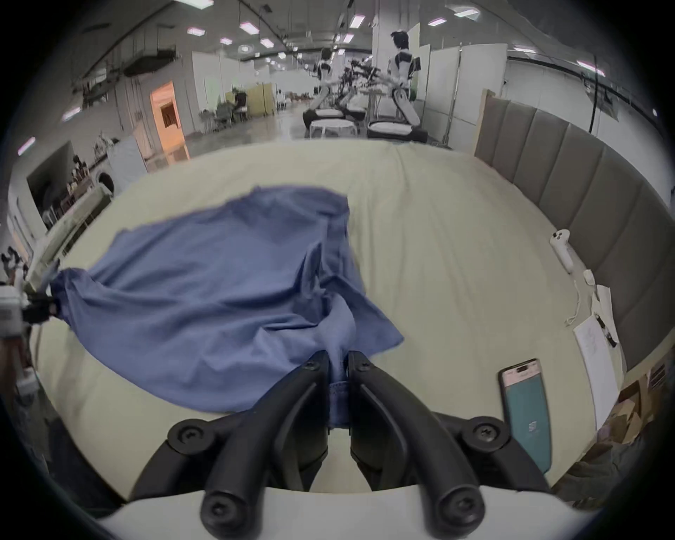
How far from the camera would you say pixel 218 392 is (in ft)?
0.427

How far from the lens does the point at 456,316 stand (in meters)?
0.212

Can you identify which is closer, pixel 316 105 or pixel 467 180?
pixel 467 180

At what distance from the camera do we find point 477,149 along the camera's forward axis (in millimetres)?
718

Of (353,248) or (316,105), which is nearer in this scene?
(353,248)

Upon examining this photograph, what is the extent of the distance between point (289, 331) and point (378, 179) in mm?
416

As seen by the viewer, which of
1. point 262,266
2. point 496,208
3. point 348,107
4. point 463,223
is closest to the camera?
point 262,266

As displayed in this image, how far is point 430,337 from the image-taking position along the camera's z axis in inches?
7.76

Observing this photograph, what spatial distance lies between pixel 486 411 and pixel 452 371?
0.065 meters

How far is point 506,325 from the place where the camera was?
0.647 feet

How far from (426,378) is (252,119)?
7.844 meters

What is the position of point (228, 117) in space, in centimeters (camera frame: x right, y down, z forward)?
(-349.8, -492.8, 456.6)

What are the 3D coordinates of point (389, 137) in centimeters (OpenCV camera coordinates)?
(57.8, -148.3, 188.2)

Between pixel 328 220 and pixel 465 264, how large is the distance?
220mm

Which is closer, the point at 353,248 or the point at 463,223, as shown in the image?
the point at 353,248

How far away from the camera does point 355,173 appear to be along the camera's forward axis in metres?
0.470

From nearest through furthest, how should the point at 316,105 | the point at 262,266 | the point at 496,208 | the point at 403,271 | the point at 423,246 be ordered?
the point at 262,266, the point at 403,271, the point at 423,246, the point at 496,208, the point at 316,105

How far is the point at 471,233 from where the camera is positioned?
318 millimetres

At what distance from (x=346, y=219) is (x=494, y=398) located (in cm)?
31.6

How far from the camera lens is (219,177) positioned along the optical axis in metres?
0.496

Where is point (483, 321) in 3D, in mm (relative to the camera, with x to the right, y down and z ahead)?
(186, 64, 205)

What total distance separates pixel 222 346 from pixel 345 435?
0.137 m

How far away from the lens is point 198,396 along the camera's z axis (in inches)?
4.93
